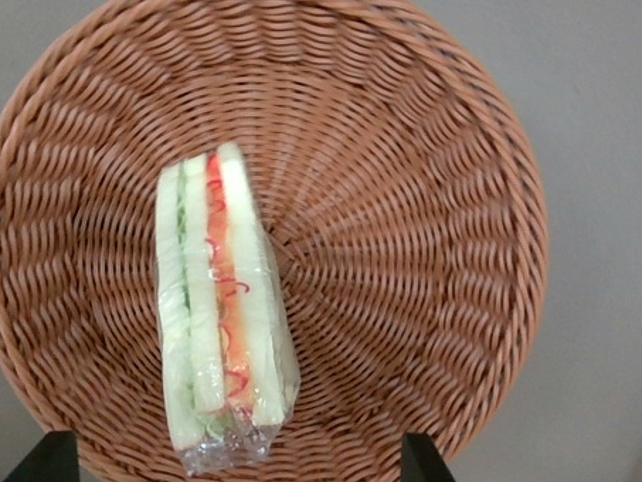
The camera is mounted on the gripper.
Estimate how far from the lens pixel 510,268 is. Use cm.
28.2 centimeters, roughly.

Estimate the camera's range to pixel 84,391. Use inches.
It's roughly 11.9 inches from the lens.

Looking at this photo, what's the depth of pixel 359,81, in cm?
About 29.9 centimeters.

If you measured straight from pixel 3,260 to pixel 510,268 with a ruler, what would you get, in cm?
Best guess: 26.0 centimeters.

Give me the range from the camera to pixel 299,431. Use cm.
The depth is 33.2 centimeters.

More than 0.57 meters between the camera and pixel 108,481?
No

